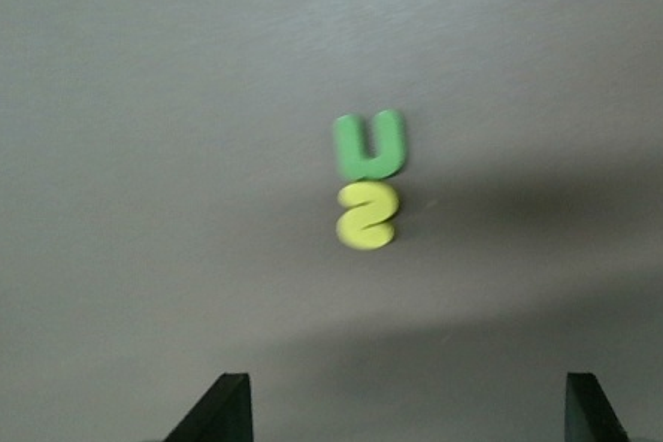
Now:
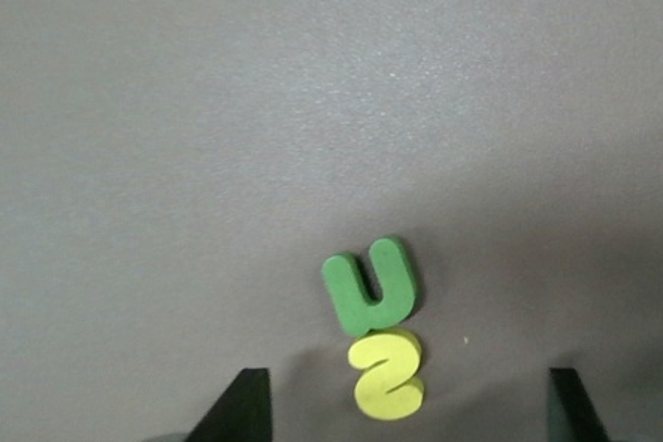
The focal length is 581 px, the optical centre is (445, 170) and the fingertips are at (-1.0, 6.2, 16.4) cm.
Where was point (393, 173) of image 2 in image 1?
[406, 62]
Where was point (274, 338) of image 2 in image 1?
[282, 170]
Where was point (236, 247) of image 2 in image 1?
[265, 92]
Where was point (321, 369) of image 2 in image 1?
[315, 201]
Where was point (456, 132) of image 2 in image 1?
[462, 42]
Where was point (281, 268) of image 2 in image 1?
[300, 116]
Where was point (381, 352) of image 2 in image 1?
[366, 197]
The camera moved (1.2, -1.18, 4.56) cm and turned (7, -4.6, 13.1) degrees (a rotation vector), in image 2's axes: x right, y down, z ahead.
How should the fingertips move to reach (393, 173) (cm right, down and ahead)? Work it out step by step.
Match in image 1: (406, 62)
Lens distortion: small
Without the rotation = (406, 62) rotated by (-7, 4.6, -13.1) degrees = (438, 140)
Disparity in x = 438 − 393 = 45 px
Pixels from centre = 438 − 445 = -7 px
Depth = (focal length × move right − pixels from centre × move ahead) / disparity = (581 × 1.2 − (-7) × 4.56) / 45 = (697.2 − (-31.92)) / 45 = 729.12 / 45 = 16.2 cm
Right of the camera = (x − centre x) × depth / focal length = (393 − 445) × 16.2 / 581 = -1.4 cm
Down from the camera = (y − centre y) × depth / focal length = (173 − 170) × 16.2 / 581 = 0.1 cm
Offset = (right, down, depth) − fingertips = (-1.4, 0.1, 16.2) − (-1.0, 6.2, 16.4) = (-0.4, -6.1, -0.2) cm
Would closing now pinch that exact spot? no
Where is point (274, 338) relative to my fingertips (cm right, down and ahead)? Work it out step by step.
Match in image 1: (282, 170)
Lens distortion: small
Without the rotation = (282, 170) rotated by (-7, 4.6, -13.1) degrees = (342, 272)
Disparity in x = 342 − 274 = 68 px
Pixels from centre = 342 − 445 = -103 px
Depth = (focal length × move right − pixels from centre × move ahead) / disparity = (581 × 1.2 − (-103) × 4.56) / 68 = (697.2 − (-469.68)) / 68 = 1166.88 / 68 = 17.2 cm
Right of the camera = (x − centre x) × depth / focal length = (274 − 445) × 17.2 / 581 = -5.1 cm
Down from the camera = (y − centre y) × depth / focal length = (338 − 170) × 17.2 / 581 = 5.0 cm
Offset = (right, down, depth) − fingertips = (-5.1, 5.0, 17.2) − (-1.0, 6.2, 16.4) = (-4.1, -1.2, 0.8) cm
Would closing now pinch that exact spot? maybe
